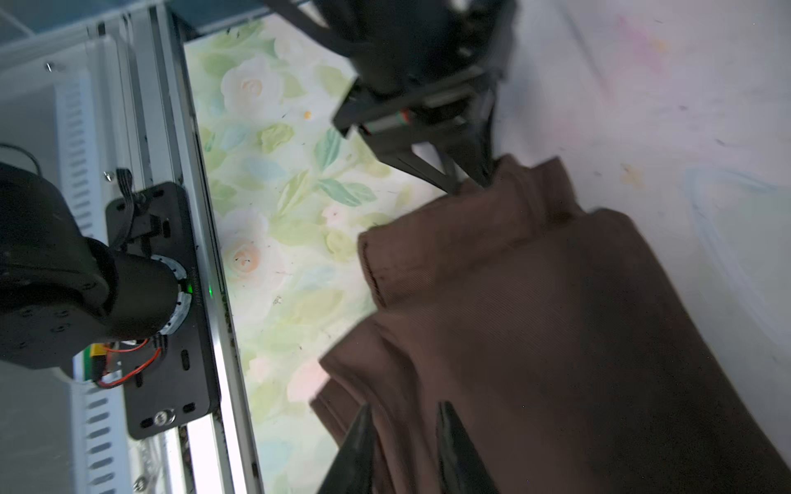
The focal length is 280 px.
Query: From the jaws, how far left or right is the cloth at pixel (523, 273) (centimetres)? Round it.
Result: 9 right
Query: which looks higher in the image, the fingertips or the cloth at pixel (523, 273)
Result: the cloth at pixel (523, 273)
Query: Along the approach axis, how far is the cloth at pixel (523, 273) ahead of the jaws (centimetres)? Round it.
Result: 11
